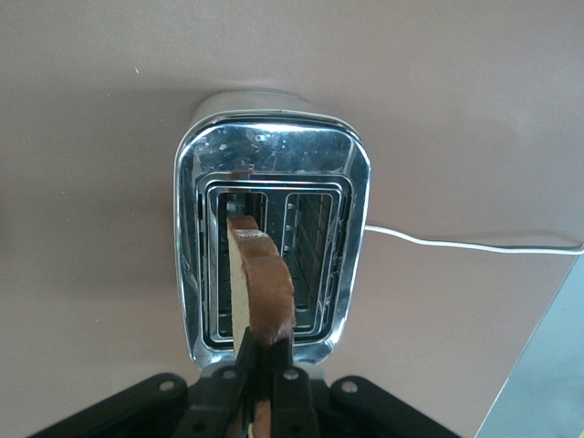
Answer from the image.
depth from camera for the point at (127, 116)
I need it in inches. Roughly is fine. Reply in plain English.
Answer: The camera is separated from the point at (127, 116) by 15 inches.
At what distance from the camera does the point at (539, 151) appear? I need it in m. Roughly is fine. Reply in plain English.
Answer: The point at (539, 151) has a depth from the camera of 0.51 meters.
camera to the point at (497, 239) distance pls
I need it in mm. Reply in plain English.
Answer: The point at (497, 239) lies at roughly 566 millimeters from the camera.
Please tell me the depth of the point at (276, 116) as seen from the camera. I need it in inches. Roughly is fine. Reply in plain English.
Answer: From the viewpoint of this photo, the point at (276, 116) is 10 inches away.
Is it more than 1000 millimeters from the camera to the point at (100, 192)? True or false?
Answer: False.
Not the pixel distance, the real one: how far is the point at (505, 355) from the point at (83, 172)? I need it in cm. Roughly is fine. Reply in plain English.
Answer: The estimated distance from the point at (83, 172) to the point at (505, 355) is 79 centimeters.
